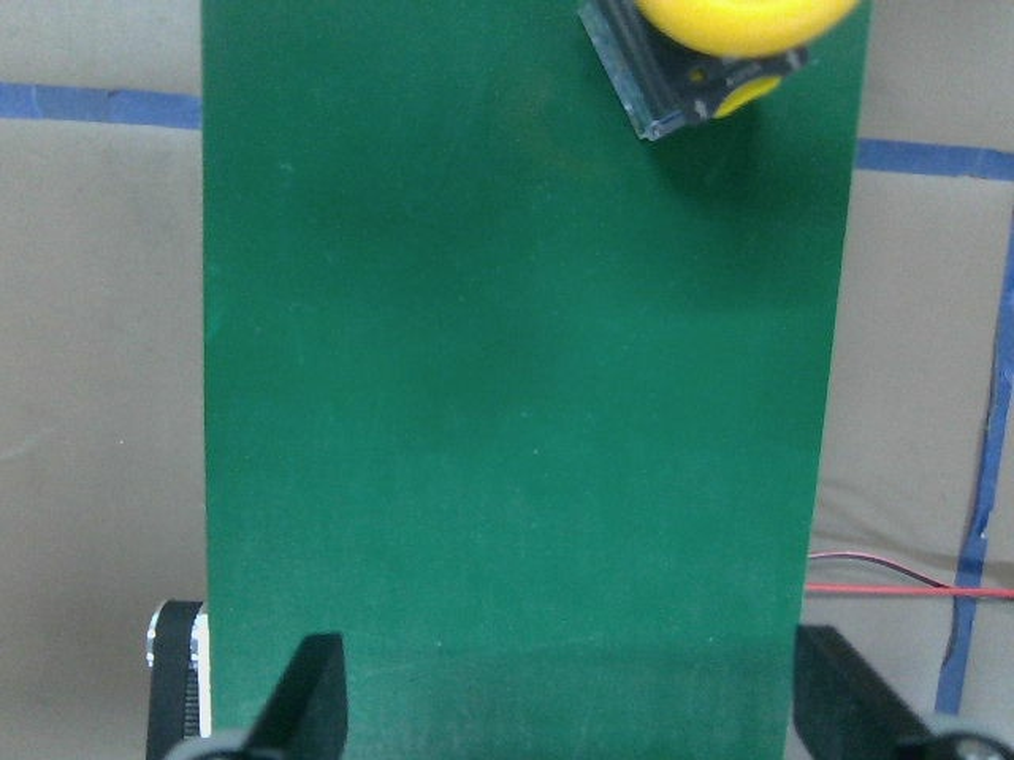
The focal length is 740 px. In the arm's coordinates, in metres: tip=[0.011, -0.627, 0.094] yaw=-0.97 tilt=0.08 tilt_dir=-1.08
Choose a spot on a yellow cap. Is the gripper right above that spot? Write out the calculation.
Yellow cap: at (716, 27)
Spot straight below the gripper: (549, 598)
Offset right in the image ≈ 0.022 m
Offset up in the image ≈ 0.117 m
Image right, in the arm's axes = (cos(yaw), sin(yaw)) = (cos(-0.97), sin(-0.97)) = (0.565, -0.825)
Image up, in the arm's axes = (-sin(yaw), cos(yaw)) = (0.825, 0.565)
Move = offset right × image right + offset up × image up = 0.022 × (0.565, -0.825) + 0.117 × (0.825, 0.565) = (0.109, 0.048) m
New position = tip + move = (0.011, -0.627) + (0.109, 0.048) = (0.120, -0.579) m
Length of the move = √(0.109² + 0.048²) = 0.119 m
Lined up (within 0.02 m)? 0.119 ≥ 0.02, so no
